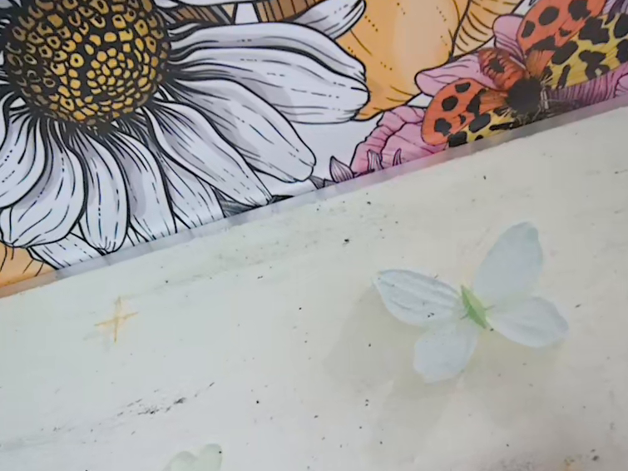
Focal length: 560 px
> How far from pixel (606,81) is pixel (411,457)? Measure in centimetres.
28.7 centimeters
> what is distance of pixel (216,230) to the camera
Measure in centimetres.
43.5 centimeters
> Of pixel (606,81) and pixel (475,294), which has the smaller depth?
pixel (475,294)
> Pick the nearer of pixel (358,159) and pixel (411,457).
pixel (411,457)
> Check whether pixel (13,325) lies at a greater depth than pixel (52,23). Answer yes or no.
yes
